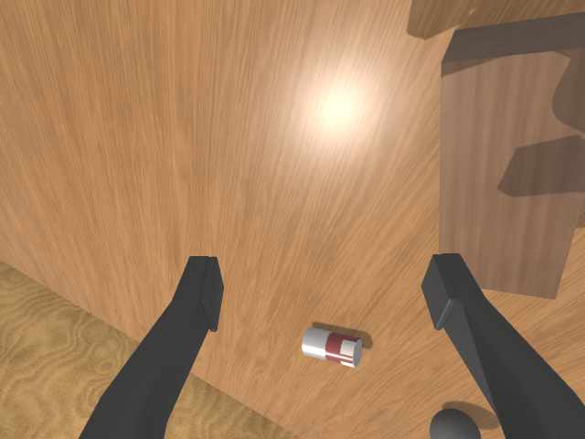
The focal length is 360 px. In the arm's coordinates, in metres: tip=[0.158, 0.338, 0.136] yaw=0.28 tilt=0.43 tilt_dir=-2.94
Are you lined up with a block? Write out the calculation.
Block: at (513, 151)
Going straight down, the gripper lands at: (389, 139)
Error right in the image ≈ 0.052 m
Error up in the image ≈ 0.030 m (measured in the arm's xy plane; from this camera angle, the point appears below the landing spot)
Image right, in the arm's axes = (cos(yaw), sin(yaw)) = (cos(0.28), sin(0.28)) = (0.961, 0.276)
Image up, in the arm's axes = (-sin(yaw), cos(yaw)) = (-0.276, 0.961)
Move = error right × image right + error up × image up = 0.052 × (0.961, 0.276) + 0.030 × (-0.276, 0.961) = (0.042, 0.043) m
New position = tip + move = (0.158, 0.338) + (0.042, 0.043) = (0.200, 0.381) m
Distance to move = √(0.042² + 0.043²) = 0.060 m
Lined up (within 0.02 m)? 0.060 ≥ 0.02, so no
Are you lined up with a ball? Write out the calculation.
Ball: at (453, 425)
Going straight down, the gripper lands at: (389, 139)
Error right in the image ≈ 0.101 m
Error up in the image ≈ -0.242 m
Image right, in the arm's axes = (cos(yaw), sin(yaw)) = (cos(0.28), sin(0.28)) = (0.961, 0.276)
Image up, in the arm's axes = (-sin(yaw), cos(yaw)) = (-0.276, 0.961)
Move = error right × image right + error up × image up = 0.101 × (0.961, 0.276) + (-0.242) × (-0.276, 0.961) = (0.164, -0.205) m
New position = tip + move = (0.158, 0.338) + (0.164, -0.205) = (0.322, 0.133) m
Distance to move = √(0.164² + (-0.205)²) = 0.263 m
Lined up (within 0.02 m)? 0.263 ≥ 0.02, so no
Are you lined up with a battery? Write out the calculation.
Battery: at (332, 347)
Going straight down, the gripper lands at: (389, 139)
Error right in the image ≈ -0.014 m
Error up in the image ≈ -0.199 m
Image right, in the arm's axes = (cos(yaw), sin(yaw)) = (cos(0.28), sin(0.28)) = (0.961, 0.276)
Image up, in the arm's axes = (-sin(yaw), cos(yaw)) = (-0.276, 0.961)
Move = error right × image right + error up × image up = -0.014 × (0.961, 0.276) + (-0.199) × (-0.276, 0.961) = (0.041, -0.195) m
New position = tip + move = (0.158, 0.338) + (0.041, -0.195) = (0.199, 0.143) m
Distance to move = √(0.041² + (-0.195)²) = 0.199 m
Lined up (within 0.02 m)? 0.199 ≥ 0.02, so no
